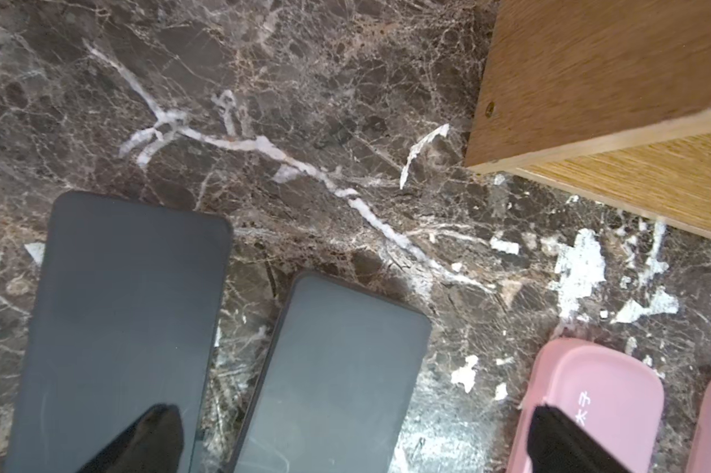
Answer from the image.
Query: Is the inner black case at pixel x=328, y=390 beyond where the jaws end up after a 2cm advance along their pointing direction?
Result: Yes
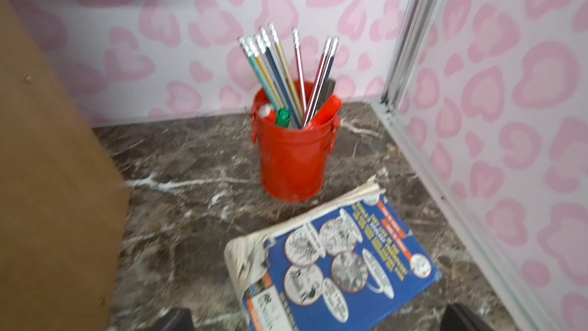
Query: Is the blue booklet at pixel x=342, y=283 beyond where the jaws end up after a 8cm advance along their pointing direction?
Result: Yes
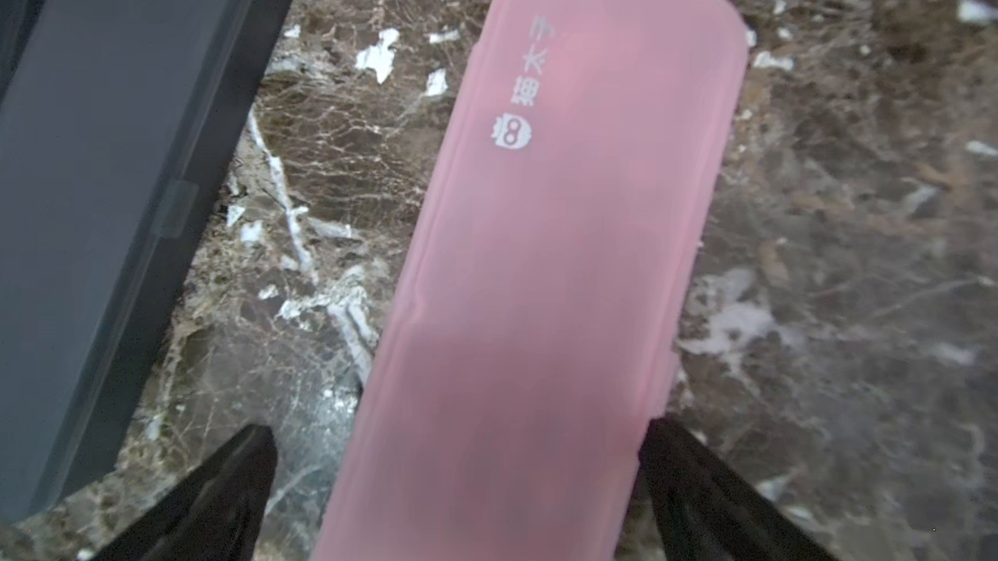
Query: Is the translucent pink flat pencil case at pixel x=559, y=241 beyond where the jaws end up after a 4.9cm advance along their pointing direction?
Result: No
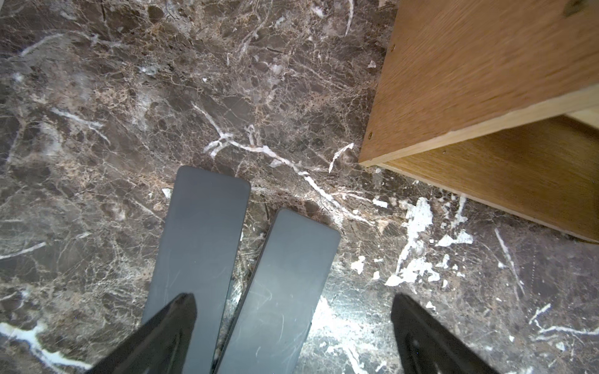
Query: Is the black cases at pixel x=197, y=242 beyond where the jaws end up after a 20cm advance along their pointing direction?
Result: No
